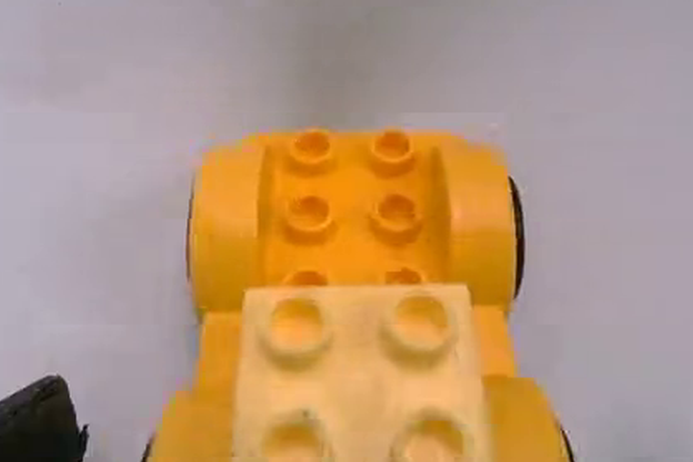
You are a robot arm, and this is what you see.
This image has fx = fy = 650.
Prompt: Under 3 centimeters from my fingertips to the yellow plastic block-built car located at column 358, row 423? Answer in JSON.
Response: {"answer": true}

